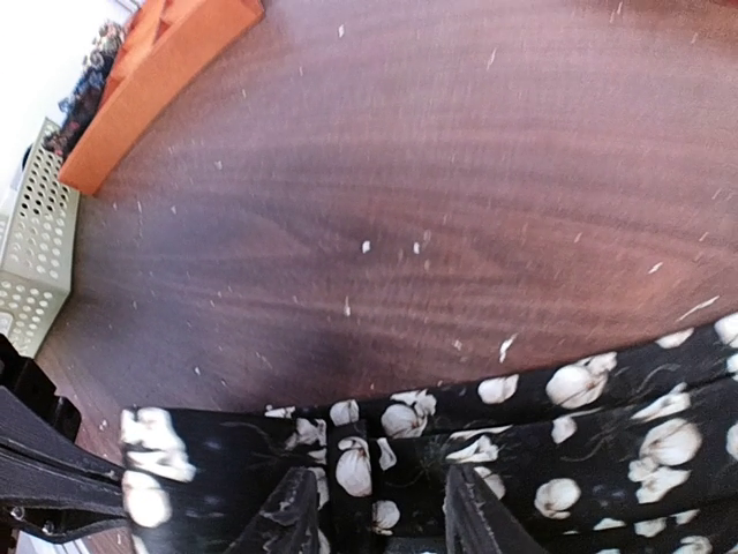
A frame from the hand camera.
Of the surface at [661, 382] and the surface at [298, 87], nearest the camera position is the surface at [661, 382].
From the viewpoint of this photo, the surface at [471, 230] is 134 millimeters away.
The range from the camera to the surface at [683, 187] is 100 millimeters.
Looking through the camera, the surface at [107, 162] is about 322 millimeters away.
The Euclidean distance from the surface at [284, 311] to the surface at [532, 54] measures 155 millimeters.
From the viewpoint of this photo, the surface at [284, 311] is 164 millimeters away.
